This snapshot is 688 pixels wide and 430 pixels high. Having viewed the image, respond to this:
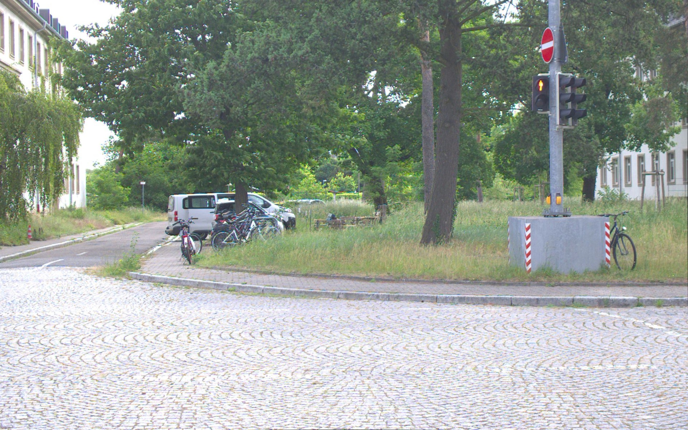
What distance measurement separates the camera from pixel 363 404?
9.05m

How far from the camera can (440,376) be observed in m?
10.4

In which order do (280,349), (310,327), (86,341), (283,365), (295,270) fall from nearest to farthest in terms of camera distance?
1. (283,365)
2. (280,349)
3. (86,341)
4. (310,327)
5. (295,270)

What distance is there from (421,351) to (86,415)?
13.4ft

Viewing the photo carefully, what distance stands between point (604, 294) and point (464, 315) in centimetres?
383

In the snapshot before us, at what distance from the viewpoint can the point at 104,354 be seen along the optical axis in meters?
11.9

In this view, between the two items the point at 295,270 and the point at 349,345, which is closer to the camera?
the point at 349,345

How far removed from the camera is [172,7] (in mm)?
38043

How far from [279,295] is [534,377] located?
10.0 meters

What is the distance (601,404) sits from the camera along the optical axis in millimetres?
8981

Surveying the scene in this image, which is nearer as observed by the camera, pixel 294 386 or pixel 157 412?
pixel 157 412

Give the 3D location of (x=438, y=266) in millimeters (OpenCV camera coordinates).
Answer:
(1715, 979, 21894)

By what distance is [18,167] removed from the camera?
170 ft

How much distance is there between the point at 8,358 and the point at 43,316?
13.5 feet

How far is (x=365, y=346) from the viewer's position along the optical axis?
40.4 ft

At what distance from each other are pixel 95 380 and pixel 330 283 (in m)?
11.2

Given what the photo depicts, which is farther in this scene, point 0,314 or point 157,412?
point 0,314

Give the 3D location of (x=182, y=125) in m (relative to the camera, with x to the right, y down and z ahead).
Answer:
(-5.33, -2.83, 41.13)

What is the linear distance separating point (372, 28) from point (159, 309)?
9511mm

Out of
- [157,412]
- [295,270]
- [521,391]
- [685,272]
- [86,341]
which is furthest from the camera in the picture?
[295,270]

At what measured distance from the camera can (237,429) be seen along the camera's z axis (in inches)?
320

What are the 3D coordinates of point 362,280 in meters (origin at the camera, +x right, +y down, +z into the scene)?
(0.36, 1.22, 21.76)

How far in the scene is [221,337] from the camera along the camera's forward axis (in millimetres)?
13203
